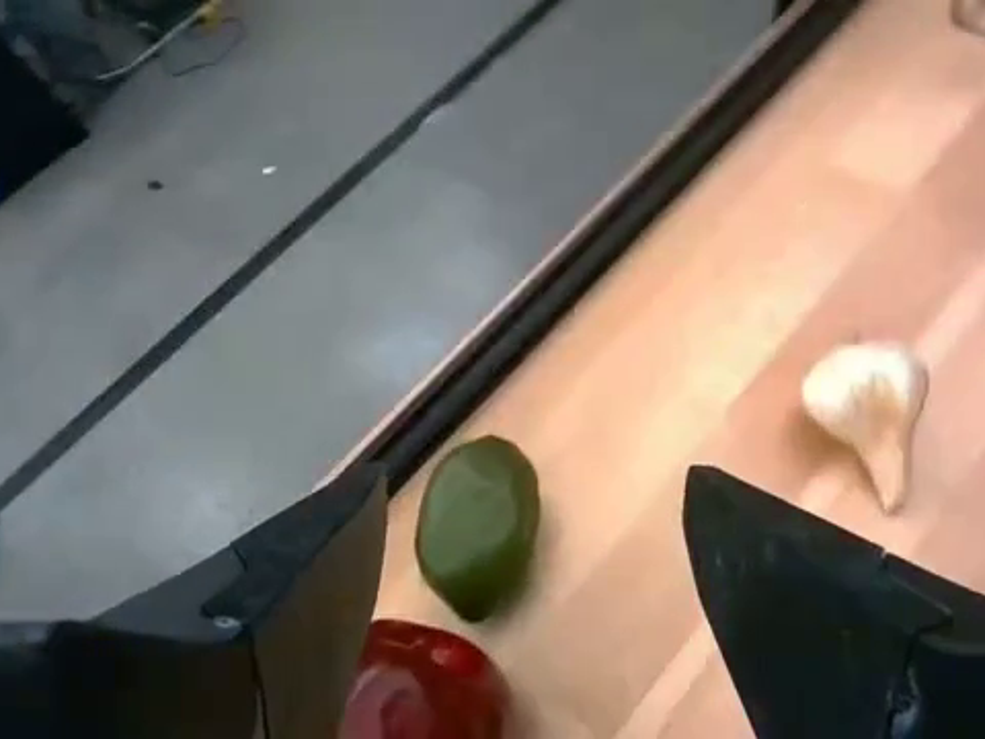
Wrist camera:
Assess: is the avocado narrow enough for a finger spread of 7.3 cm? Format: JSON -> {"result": true}
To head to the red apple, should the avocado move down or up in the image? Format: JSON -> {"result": "down"}
